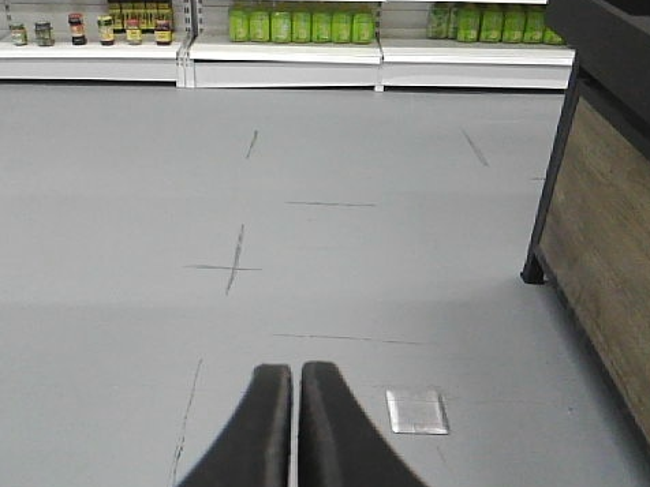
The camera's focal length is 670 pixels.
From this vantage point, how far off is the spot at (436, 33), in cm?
Maybe 342.2 cm.
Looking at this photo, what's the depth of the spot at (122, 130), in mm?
2712 mm from the camera.
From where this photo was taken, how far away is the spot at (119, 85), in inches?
Approximately 126.0 in.
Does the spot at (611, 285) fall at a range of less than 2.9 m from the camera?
yes
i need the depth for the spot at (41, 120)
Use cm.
It's about 277.5 cm away.
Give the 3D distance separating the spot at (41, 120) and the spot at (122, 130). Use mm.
Looks like 366 mm.
